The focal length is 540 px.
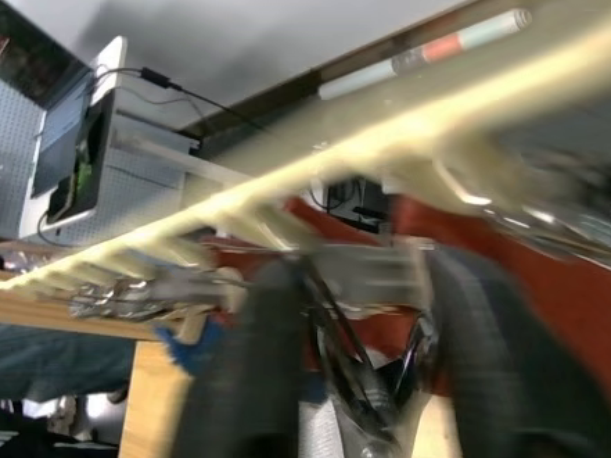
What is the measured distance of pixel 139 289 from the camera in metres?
0.153

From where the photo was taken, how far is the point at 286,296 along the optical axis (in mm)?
87

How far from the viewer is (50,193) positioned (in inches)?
46.99

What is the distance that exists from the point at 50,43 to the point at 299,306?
1242mm

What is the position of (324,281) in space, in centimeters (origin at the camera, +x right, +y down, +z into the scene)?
(0.4, 1.0, 10.7)

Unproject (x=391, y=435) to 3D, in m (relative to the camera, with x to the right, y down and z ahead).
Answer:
(0.016, 0.038, 0.099)

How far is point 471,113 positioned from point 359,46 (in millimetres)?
1296

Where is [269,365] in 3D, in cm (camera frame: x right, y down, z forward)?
(-0.5, 1.8, 7.2)

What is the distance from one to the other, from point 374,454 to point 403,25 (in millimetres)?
1233

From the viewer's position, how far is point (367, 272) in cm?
10.9

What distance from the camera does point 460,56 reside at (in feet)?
3.764

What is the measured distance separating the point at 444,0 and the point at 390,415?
3.816 ft

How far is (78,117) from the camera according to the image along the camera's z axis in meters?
1.155

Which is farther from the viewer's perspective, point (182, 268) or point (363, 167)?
point (182, 268)

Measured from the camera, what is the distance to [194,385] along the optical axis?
7.6cm

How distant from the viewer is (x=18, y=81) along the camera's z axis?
1273mm

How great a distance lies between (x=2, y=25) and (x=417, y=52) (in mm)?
905

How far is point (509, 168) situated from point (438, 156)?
14mm

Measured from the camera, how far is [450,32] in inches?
46.12

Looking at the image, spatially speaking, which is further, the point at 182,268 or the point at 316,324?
the point at 182,268

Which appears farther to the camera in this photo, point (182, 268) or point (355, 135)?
point (182, 268)
